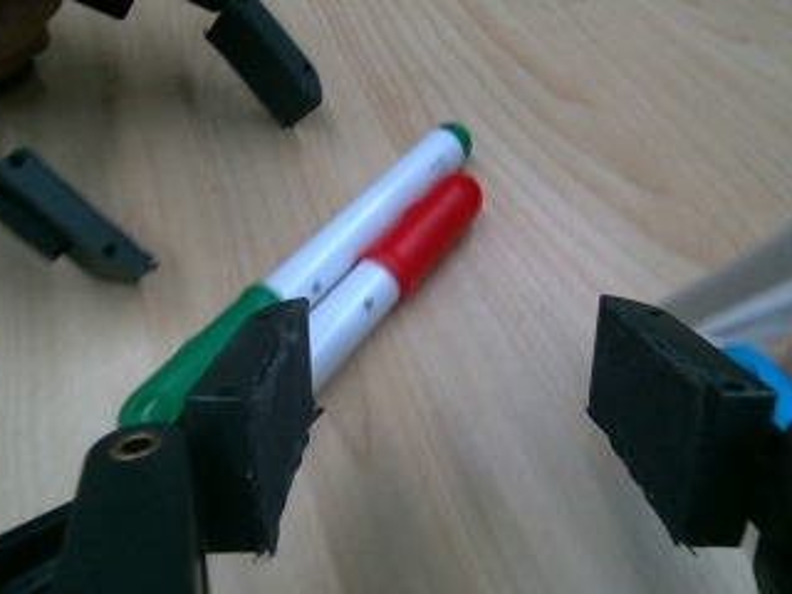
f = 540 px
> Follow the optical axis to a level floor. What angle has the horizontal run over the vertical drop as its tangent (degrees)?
Approx. 33 deg
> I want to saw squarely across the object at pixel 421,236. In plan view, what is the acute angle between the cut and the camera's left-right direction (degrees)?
Approx. 32 deg
